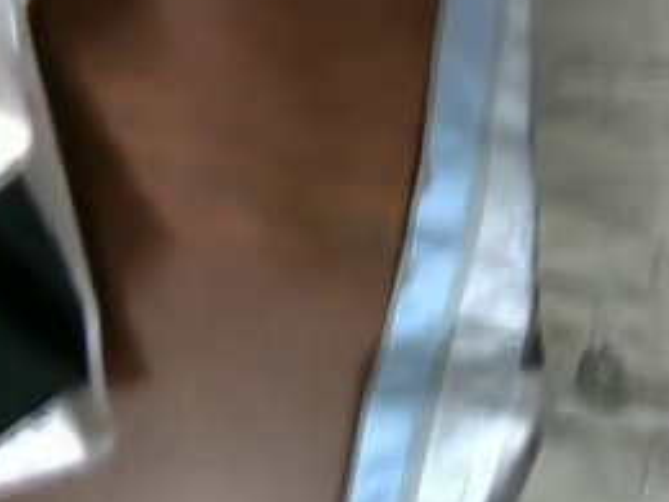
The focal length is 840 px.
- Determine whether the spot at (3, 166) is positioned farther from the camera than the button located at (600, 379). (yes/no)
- no
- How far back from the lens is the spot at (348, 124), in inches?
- 9.8 inches
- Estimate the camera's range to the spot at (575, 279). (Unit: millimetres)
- 248 millimetres
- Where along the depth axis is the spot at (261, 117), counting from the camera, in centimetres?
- 24.9 centimetres
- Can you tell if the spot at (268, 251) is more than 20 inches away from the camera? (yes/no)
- no
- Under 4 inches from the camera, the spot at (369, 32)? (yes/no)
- no
